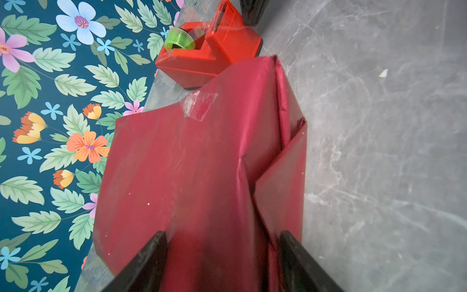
Q: Give the up/down error between the gripper's forward axis and the red tape dispenser at pixel (227, 43), measured in the wrist camera view. Tell me briefly.
A: A correction of 10.3 cm up.
Q: In this wrist-cam shot, is the green roll at pixel (179, 38) on the left or the right side of the fingers? Tell me briefly.
A: Left.
Q: Sideways, where's the red tape dispenser at pixel (227, 43) compared to the fingertips? Tell me briefly.
A: 0.6 cm to the right or so.
